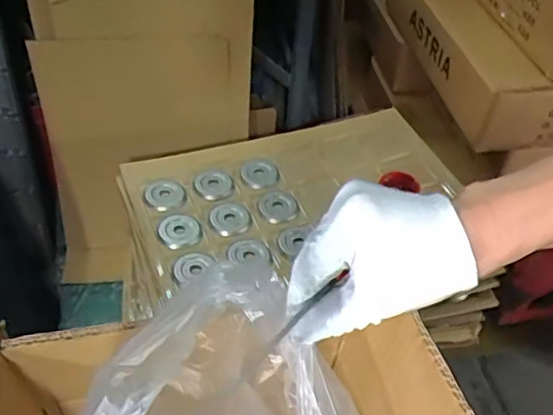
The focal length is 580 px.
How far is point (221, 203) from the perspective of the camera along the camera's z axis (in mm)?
1246

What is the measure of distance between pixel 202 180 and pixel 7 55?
64.8cm

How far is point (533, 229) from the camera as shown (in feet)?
1.062

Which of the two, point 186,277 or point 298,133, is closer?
point 186,277

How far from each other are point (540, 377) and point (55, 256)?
1403mm

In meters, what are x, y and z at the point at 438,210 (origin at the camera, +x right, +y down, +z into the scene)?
(0.089, 0.002, 0.319)

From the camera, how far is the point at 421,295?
0.314 m

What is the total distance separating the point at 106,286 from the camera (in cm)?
169.8

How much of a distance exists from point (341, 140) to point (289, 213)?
0.820 ft

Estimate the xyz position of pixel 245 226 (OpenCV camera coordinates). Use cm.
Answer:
(-6.3, 3.9, 120.1)

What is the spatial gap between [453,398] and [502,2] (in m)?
1.323

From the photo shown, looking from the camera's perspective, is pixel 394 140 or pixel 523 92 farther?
pixel 394 140

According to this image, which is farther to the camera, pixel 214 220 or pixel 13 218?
pixel 13 218

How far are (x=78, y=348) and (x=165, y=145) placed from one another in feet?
5.447

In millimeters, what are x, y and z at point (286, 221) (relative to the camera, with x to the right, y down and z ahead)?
(21, 29, 1236)

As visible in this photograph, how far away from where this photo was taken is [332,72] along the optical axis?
2117 millimetres

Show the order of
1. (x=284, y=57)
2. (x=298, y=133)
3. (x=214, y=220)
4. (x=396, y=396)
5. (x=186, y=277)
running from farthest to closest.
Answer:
(x=284, y=57), (x=298, y=133), (x=214, y=220), (x=186, y=277), (x=396, y=396)

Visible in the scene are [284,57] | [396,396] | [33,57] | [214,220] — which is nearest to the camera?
[396,396]

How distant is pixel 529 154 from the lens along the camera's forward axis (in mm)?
1426

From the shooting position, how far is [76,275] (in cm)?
179.5

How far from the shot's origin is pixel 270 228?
3.980ft

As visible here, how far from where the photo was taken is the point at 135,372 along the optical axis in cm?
27.2

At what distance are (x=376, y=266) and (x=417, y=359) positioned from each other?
10.8 centimetres
